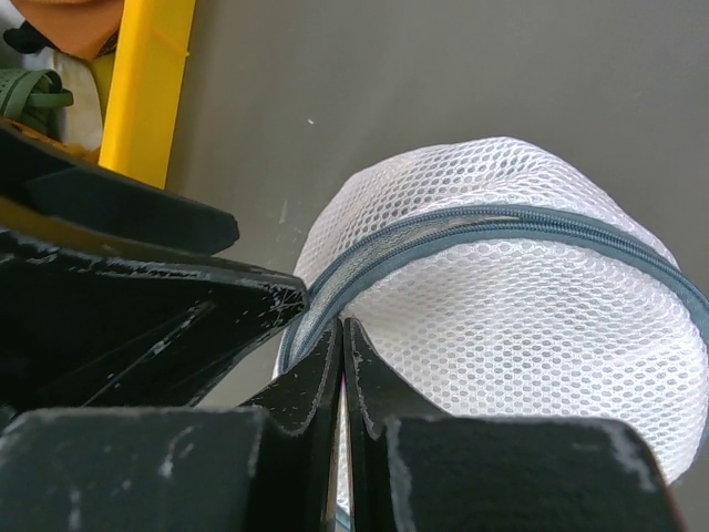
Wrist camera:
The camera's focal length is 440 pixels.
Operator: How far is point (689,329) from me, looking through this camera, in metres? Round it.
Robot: 0.14 m
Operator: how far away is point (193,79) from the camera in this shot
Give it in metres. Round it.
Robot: 0.30 m
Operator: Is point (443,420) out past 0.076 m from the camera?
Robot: no
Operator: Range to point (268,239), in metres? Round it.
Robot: 0.28 m
